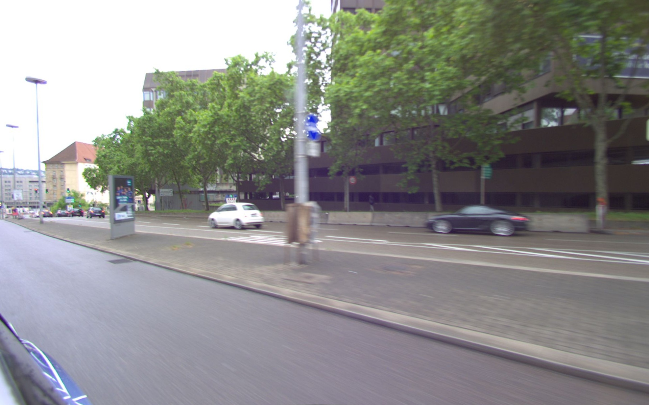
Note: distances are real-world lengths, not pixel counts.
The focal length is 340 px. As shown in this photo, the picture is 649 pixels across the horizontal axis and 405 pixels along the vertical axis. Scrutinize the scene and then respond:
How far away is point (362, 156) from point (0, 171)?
76571 mm

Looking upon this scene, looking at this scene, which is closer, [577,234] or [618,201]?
[577,234]

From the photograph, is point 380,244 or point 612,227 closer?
point 380,244

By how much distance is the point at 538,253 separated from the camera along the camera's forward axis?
880cm

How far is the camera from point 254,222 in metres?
17.8

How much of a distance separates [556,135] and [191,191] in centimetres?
5309

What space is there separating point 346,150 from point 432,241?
13423 millimetres

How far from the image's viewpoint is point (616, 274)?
604 cm

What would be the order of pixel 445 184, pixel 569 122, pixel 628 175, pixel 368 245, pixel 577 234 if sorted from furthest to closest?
pixel 445 184 → pixel 569 122 → pixel 628 175 → pixel 577 234 → pixel 368 245

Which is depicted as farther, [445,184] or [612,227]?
[445,184]

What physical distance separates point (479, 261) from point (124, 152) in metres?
56.0

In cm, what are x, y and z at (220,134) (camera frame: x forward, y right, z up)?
(2948, -868, 572)

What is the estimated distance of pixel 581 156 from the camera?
26022 mm

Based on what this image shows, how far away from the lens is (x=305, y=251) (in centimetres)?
874

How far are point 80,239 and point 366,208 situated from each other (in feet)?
76.1

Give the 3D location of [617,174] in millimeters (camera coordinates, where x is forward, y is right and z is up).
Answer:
(19847, 17558, 1553)

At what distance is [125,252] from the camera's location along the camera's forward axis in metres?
10.5

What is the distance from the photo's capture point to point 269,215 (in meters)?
18.6

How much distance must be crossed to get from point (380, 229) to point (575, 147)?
13808 millimetres

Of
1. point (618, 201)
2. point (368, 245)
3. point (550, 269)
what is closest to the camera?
point (550, 269)

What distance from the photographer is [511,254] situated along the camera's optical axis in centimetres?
862

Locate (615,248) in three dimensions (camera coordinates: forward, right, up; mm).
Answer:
(9676, 8484, -1309)

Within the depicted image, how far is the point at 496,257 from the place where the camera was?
8295 mm
